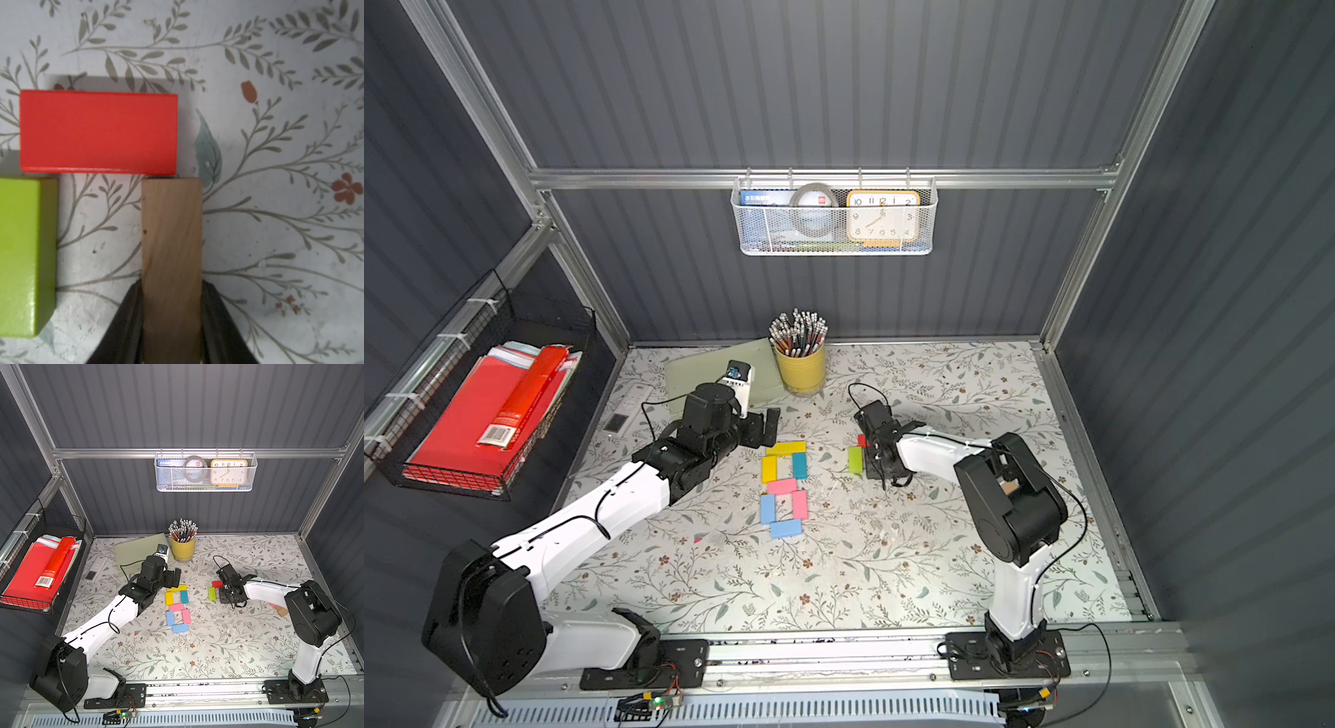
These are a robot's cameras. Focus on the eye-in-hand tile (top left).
Homework: given the wrist camera view, must the robot's hand move up or down to point directly at the lime green block at (7, 255)?
up
The tan block at (171, 252) relative to the end effector axis, up/down, as seen from the wrist camera? Report lengths in inches.
1.1 inches up
Horizontal and vertical move so the jaws point at the red block at (99, 132)? Report lengths in inches.
1.2 inches left, 2.7 inches up
